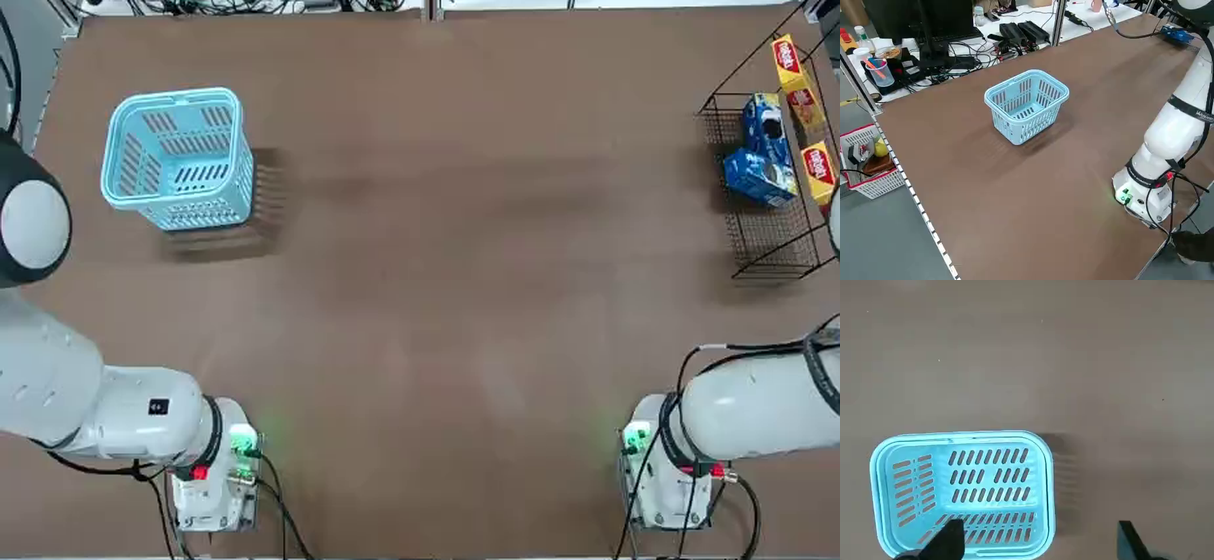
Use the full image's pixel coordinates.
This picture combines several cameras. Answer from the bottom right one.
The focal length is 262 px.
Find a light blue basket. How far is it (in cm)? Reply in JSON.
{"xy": [1048, 477], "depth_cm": 45.2}
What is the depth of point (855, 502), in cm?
64.8
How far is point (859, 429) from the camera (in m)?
0.631
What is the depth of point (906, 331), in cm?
60.7
